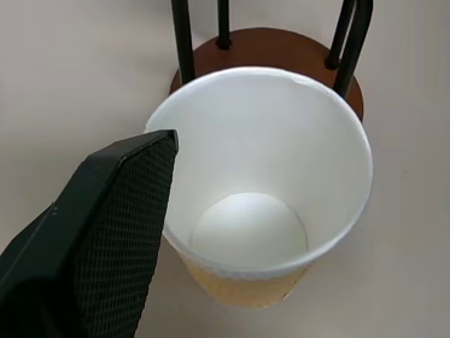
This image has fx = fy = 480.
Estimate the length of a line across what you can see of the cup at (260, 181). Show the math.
Physical size ≈ 7.4 cm
Edges: (173, 94), (330, 250)
Size in the image = √((330 − 173)² + (250 − 94)²) = 221 px
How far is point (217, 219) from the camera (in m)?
0.21
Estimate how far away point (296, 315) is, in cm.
21.2
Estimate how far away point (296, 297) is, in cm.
21.7
